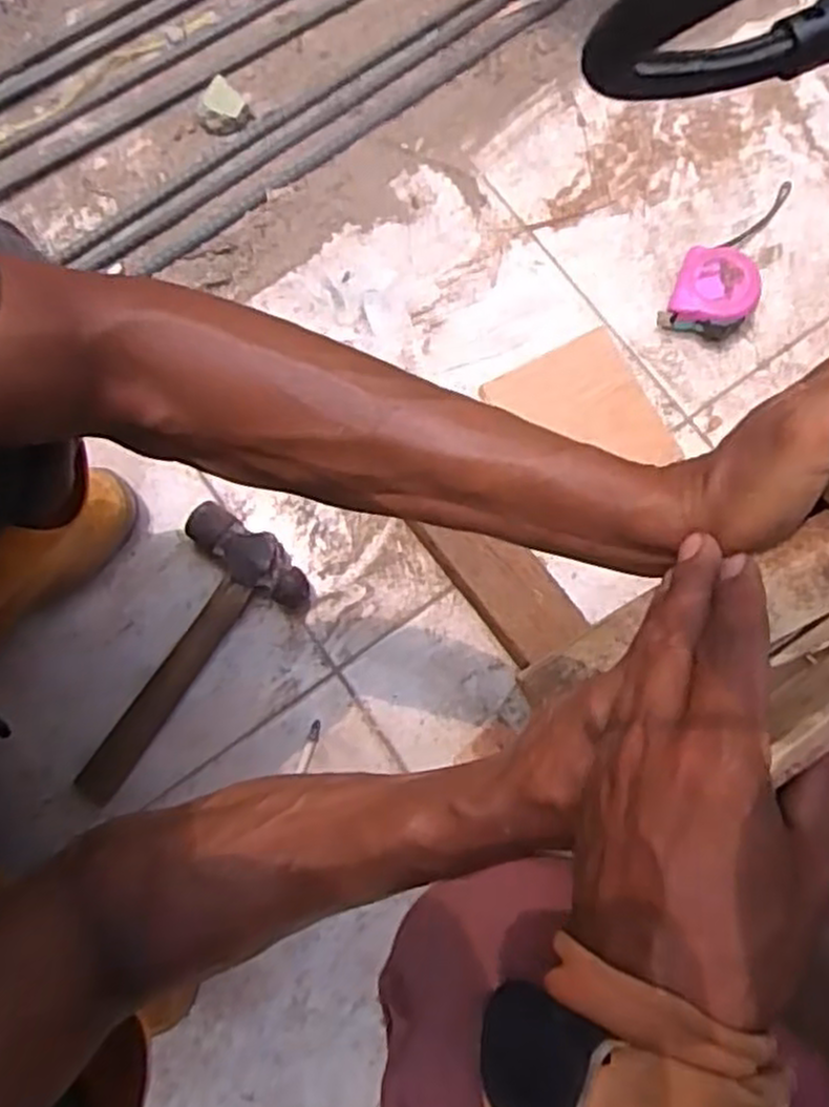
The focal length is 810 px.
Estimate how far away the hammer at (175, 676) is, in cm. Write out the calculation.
Opposite edges: (227, 509), (98, 807)
Real size across the view: about 27.6 cm
Apparent size = sqrt((227 - 98)^2 + (807 - 509)^2) = 325 px
Depth = focal length * real size / apparent size = 810 * 27.6 / 325 = 68.8 cm
